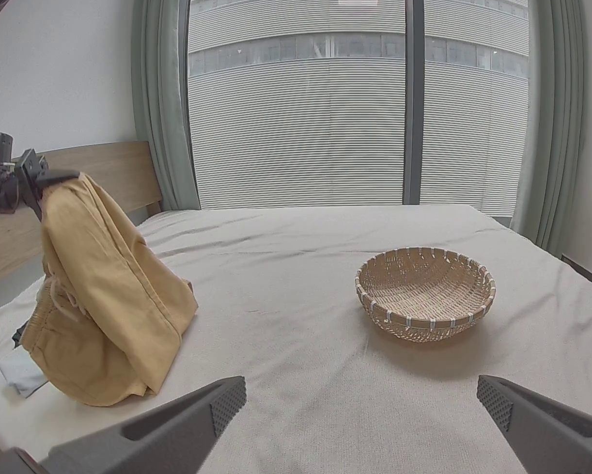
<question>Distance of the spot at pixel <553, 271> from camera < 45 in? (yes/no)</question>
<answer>yes</answer>
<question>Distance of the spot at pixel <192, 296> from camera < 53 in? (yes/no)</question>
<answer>yes</answer>
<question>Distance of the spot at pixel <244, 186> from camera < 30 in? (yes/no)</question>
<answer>no</answer>
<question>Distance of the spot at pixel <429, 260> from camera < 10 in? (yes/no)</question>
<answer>no</answer>
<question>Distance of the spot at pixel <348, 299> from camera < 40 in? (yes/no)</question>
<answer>yes</answer>
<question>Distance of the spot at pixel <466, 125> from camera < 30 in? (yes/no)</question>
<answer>no</answer>
